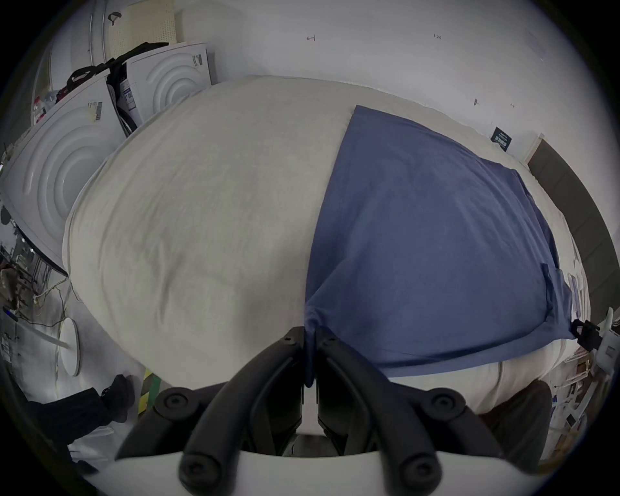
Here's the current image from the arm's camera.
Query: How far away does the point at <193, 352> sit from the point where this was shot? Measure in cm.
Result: about 11.9 centimetres
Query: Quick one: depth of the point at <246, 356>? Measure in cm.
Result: about 12.4 centimetres
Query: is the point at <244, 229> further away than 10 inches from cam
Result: no
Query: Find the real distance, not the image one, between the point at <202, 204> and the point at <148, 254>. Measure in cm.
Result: about 8.6 centimetres
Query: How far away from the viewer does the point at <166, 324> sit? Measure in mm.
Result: about 123 millimetres
